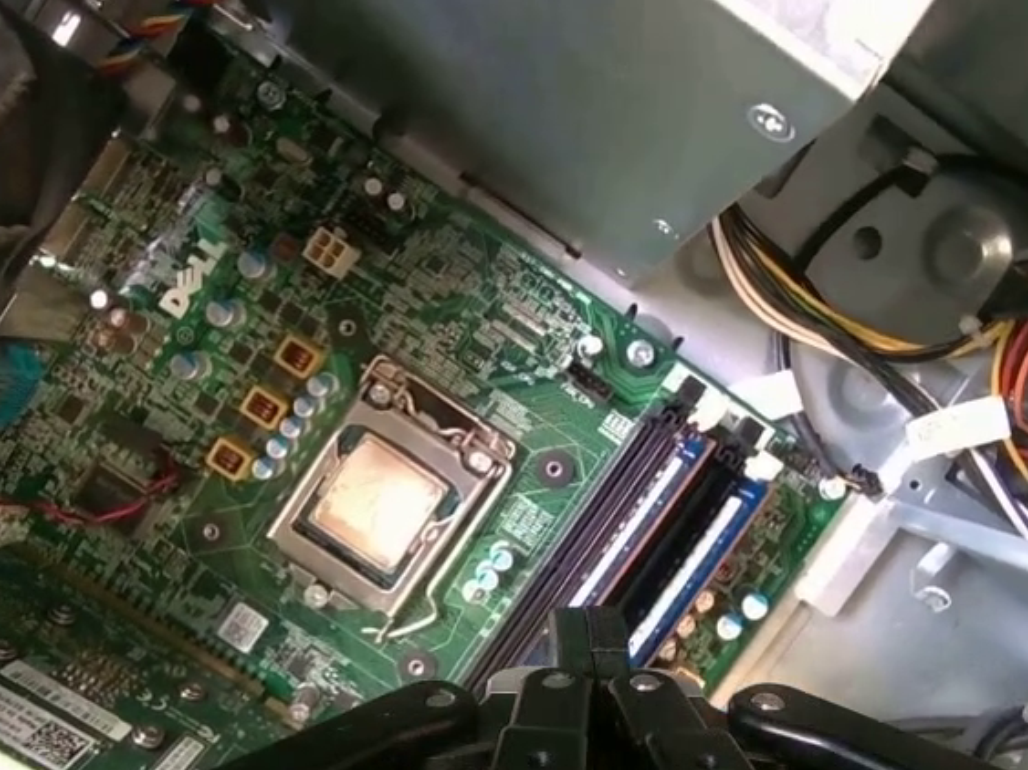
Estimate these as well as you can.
is the processor socket near <411, 471> thinner than 10 cm across
Return a boolean.
=> True
What's the distance to the motherboard from the camera position? Measure in cm. Leave out the unit.
=> 21.3
